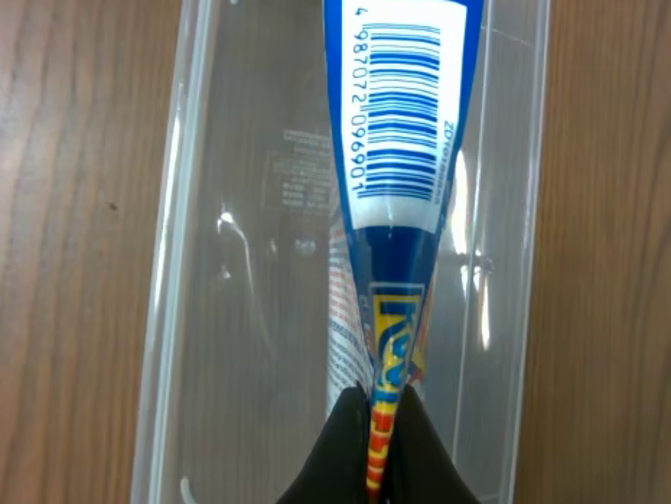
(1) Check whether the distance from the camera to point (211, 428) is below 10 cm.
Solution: No.
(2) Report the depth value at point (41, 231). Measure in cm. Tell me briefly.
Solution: Depth: 21.6 cm.
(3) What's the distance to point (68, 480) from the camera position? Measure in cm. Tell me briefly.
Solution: Roughly 22.0 cm.
